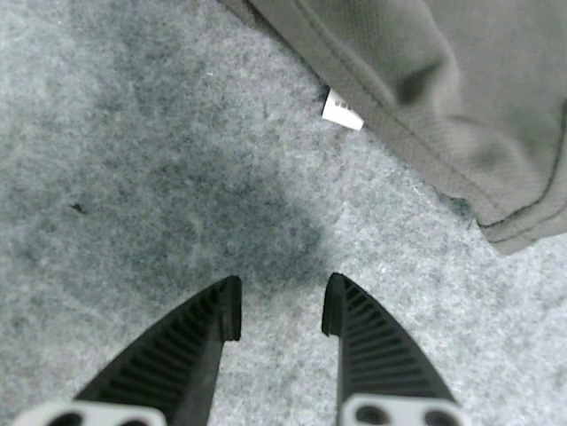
Camera-to-surface at 371,351 range, in inches? Just the number.
3.6
Does the surface at 164,191 sit beyond the 3.6 inches mark from the camera?
Yes.
Let me know the depth of the surface at 39,35. Measure in inches. Just the number.
5.2
If I'm looking through this camera, how far away is the surface at 2,36, in inches? Just the number.
5.1
How far is it from the surface at 2,36 over to the surface at 447,70, in inches? Just the number.
5.9
